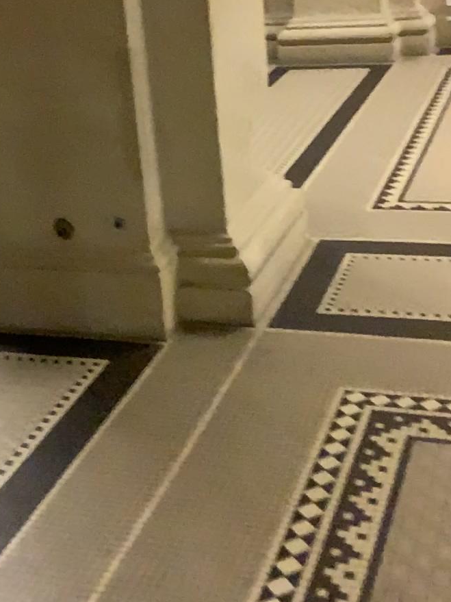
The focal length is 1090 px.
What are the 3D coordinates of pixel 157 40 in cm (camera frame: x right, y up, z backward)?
(-19, 73, -300)

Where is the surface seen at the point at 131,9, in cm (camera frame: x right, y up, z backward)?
(-26, 79, -291)

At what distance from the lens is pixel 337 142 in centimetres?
478

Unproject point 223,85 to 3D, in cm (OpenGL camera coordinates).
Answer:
(0, 62, -311)

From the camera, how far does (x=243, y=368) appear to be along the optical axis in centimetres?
294

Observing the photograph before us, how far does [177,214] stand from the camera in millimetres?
3157

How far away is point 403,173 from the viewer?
432 centimetres

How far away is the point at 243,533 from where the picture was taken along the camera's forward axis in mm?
2282

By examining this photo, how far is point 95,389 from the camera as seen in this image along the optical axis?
9.48 feet

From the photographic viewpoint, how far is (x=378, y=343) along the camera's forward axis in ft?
9.94

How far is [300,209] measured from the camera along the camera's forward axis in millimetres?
3708

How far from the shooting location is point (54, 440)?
2660 millimetres
